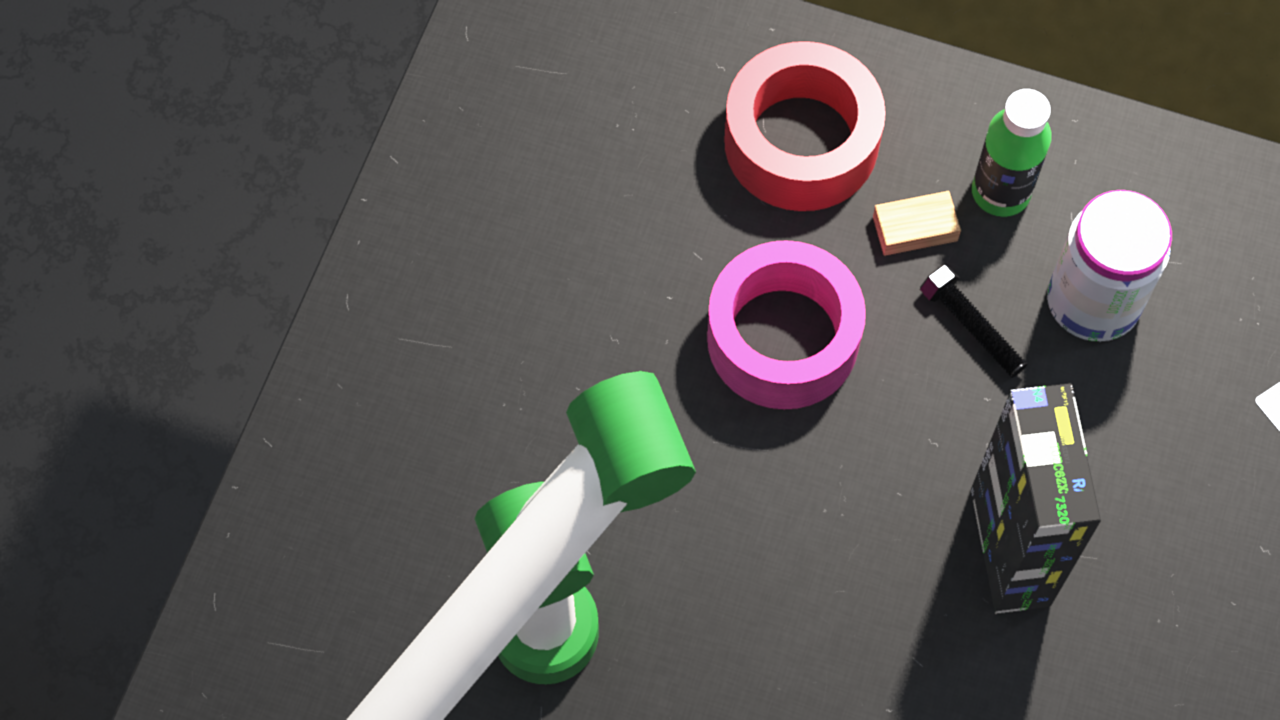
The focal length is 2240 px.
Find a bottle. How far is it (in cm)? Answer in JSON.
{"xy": [1013, 154], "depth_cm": 155.1}
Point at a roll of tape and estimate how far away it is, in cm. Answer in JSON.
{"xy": [801, 278], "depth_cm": 158.5}
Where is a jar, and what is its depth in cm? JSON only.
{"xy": [1109, 265], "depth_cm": 149.1}
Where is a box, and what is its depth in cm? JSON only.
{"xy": [1034, 498], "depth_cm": 135.5}
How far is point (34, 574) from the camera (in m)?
2.294
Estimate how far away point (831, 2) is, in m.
2.355
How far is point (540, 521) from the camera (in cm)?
122.4
